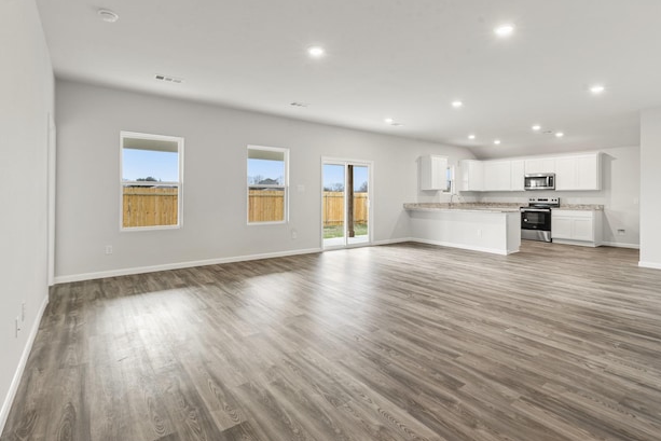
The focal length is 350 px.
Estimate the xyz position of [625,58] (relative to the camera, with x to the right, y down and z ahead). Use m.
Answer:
(3.14, -1.72, 3.68)

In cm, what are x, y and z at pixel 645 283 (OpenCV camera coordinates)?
(420, 83, 464)

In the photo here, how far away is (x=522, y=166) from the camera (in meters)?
9.58

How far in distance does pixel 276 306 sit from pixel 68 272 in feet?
10.2

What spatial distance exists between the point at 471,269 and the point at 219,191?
14.2 ft

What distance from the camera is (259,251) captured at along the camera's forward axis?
651 centimetres

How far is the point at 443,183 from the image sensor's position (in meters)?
9.38

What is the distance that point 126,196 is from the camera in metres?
5.22

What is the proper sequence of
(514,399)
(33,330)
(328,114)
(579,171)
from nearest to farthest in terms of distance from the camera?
1. (514,399)
2. (33,330)
3. (328,114)
4. (579,171)

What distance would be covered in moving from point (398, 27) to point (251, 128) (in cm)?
378

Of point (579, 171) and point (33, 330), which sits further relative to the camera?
point (579, 171)

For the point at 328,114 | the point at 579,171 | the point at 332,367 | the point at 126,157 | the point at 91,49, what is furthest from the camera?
the point at 579,171

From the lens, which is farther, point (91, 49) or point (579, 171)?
point (579, 171)

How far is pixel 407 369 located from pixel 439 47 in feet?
9.94

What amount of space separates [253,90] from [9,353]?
13.2ft

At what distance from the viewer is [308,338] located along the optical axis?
2896 mm

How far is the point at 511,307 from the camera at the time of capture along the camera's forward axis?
3.64m

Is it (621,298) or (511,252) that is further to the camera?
(511,252)

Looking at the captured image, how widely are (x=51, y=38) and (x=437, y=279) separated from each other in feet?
16.9

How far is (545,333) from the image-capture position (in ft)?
9.64

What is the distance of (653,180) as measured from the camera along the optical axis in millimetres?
5439

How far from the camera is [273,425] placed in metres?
1.79

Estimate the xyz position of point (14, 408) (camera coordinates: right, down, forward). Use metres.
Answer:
(-1.71, 1.02, 1.95)
